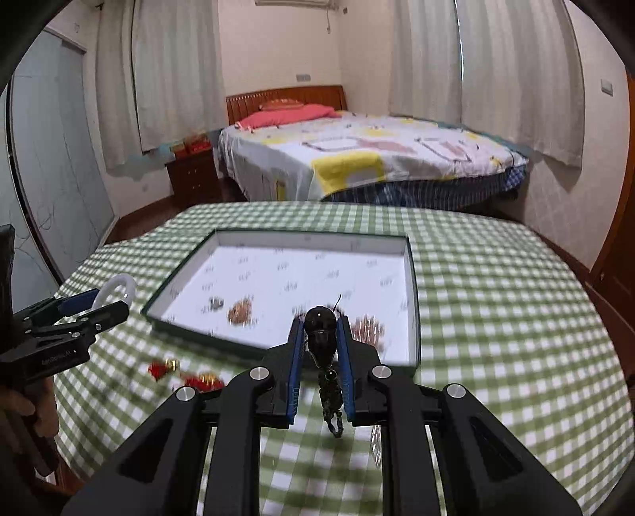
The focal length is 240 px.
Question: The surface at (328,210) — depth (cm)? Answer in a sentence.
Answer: The surface at (328,210) sits 54.1 centimetres from the camera.

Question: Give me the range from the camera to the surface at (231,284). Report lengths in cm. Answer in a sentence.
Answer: The distance from the camera to the surface at (231,284) is 33.8 centimetres.

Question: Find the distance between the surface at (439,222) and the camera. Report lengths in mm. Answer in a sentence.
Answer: From the viewpoint of this photo, the surface at (439,222) is 473 millimetres away.

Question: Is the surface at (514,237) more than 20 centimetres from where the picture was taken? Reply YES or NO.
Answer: YES

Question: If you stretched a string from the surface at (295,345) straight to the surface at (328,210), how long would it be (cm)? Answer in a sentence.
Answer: Measured in 3D, the distance from the surface at (295,345) to the surface at (328,210) is 47.4 centimetres.

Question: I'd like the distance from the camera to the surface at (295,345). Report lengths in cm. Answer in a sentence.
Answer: The distance between the lens and the surface at (295,345) is 9.4 centimetres.

